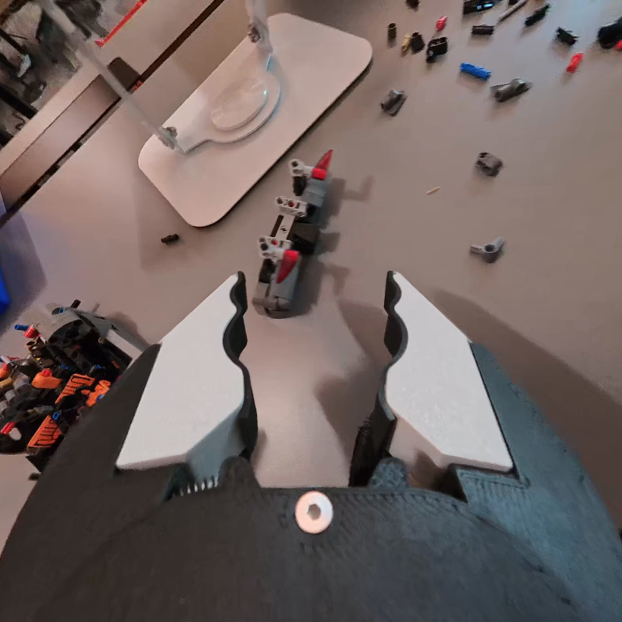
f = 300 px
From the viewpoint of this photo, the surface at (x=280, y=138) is 26.0 cm away.
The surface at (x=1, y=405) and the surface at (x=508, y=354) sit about 34.7 cm from each other.
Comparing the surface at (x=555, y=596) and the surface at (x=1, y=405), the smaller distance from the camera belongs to the surface at (x=555, y=596).
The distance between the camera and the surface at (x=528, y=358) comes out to 15.4 cm.
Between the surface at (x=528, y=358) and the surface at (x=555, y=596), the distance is 14.0 cm.
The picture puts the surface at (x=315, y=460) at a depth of 17.8 cm.
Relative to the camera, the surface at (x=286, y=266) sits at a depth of 17.9 cm.
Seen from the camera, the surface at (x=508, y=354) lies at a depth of 15.8 cm.
